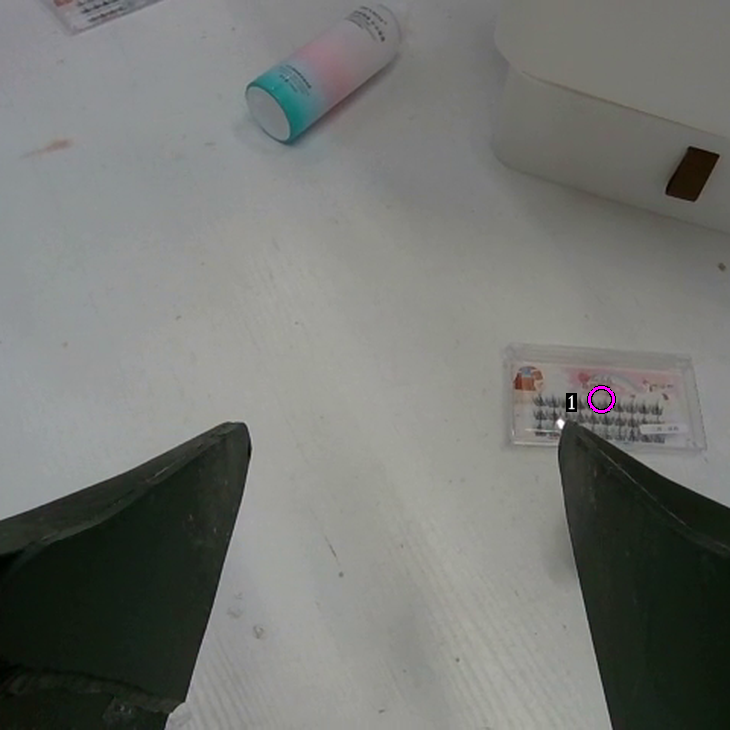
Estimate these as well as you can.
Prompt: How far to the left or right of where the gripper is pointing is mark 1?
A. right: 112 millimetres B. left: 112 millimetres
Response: A

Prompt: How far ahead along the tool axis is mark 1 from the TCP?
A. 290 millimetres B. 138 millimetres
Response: B

